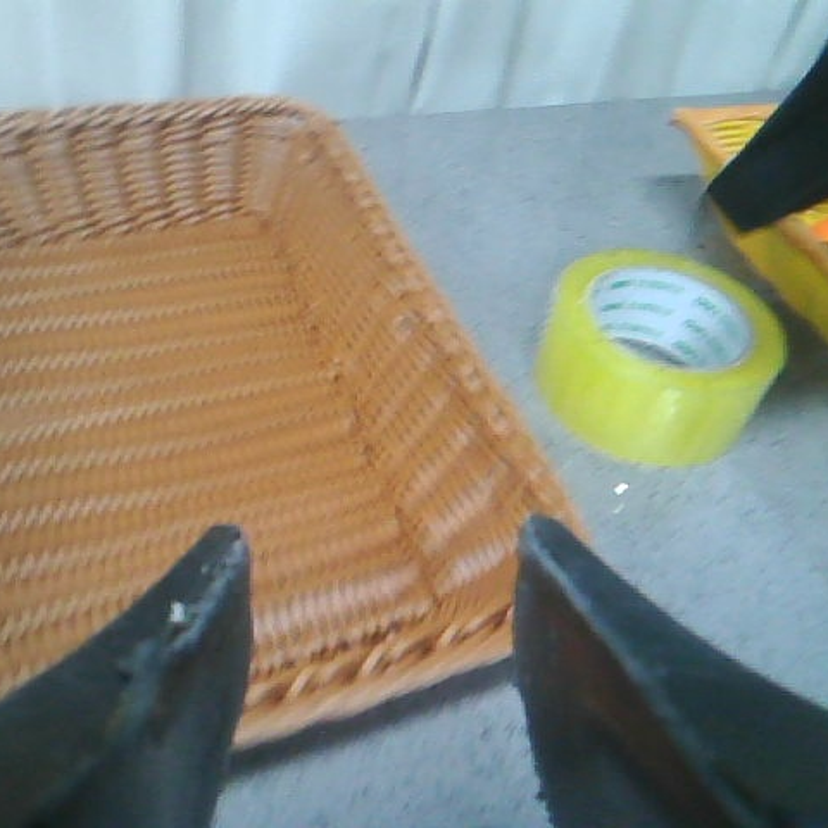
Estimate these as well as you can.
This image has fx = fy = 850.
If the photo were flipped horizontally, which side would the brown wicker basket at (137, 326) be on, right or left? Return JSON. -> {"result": "right"}
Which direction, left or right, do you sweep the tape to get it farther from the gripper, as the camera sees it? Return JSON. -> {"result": "right"}
